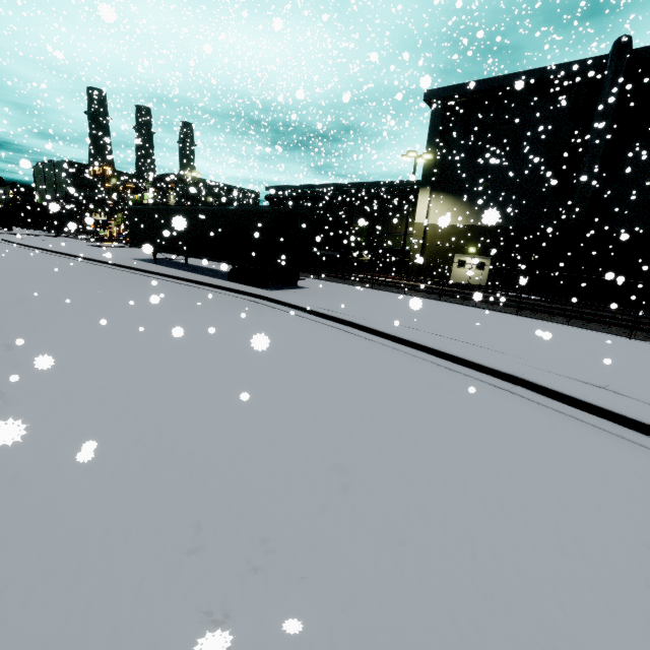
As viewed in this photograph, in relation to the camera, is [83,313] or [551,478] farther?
[83,313]

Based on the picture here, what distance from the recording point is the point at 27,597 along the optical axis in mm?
2254

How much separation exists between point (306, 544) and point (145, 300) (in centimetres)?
1158

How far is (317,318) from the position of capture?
1115 cm

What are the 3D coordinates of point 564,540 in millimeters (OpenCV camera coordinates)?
(2281, 2058, 3100)

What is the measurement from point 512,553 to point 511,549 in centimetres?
4

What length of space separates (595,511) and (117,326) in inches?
393

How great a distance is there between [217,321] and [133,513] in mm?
7349

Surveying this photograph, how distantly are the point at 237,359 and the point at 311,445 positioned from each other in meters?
3.35

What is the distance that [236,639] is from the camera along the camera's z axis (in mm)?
2129

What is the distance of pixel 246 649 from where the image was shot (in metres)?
2.08

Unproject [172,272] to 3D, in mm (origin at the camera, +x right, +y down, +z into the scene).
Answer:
(-8569, -2932, 18219)

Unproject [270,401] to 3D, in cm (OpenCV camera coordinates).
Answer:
(-88, 125, 529)

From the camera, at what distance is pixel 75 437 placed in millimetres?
3998

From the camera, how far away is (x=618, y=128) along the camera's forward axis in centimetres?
2180

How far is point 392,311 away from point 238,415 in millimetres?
8879

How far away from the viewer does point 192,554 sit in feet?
8.79

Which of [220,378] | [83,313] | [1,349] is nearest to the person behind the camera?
[220,378]

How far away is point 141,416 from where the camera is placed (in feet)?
14.9

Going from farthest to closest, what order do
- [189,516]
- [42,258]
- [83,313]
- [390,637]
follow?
[42,258]
[83,313]
[189,516]
[390,637]

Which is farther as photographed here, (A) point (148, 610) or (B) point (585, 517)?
(B) point (585, 517)

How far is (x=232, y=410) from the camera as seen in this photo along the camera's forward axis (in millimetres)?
4891

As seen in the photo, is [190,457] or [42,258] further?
[42,258]
